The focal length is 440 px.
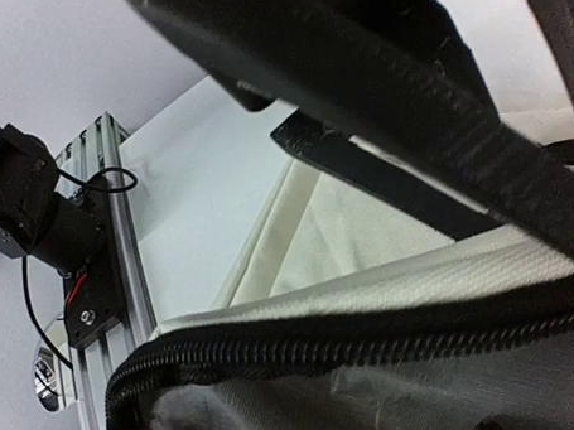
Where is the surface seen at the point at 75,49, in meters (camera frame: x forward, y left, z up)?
(0.450, 0.252, 0.195)

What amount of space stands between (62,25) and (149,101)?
151 millimetres

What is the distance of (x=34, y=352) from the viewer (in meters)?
0.381

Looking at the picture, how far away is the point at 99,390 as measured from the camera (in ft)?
1.038

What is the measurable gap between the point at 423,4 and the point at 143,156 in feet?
1.371

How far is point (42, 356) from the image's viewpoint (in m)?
0.372

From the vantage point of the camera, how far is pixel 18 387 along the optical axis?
14.40 inches

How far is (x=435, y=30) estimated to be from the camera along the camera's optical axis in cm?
11.2

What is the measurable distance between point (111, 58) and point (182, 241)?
0.862ft

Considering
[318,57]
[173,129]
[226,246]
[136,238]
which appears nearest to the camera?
[318,57]

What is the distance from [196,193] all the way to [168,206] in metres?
0.033

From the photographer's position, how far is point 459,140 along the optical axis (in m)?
0.051

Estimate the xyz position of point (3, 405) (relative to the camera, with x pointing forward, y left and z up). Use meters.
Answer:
(0.366, 0.306, -0.197)

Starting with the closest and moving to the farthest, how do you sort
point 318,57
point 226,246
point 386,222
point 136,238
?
point 318,57 < point 386,222 < point 226,246 < point 136,238

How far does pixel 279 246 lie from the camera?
0.314 meters

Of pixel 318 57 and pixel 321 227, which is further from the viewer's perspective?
pixel 321 227

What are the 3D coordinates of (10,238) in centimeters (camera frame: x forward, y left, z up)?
(30.3, 22.3, -1.7)

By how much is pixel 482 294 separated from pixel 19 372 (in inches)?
18.37

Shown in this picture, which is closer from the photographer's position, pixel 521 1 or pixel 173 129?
pixel 521 1

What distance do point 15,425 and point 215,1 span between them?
0.459 meters

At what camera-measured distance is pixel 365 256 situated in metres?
0.274

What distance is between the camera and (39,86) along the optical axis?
462 millimetres

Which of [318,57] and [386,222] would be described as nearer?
[318,57]
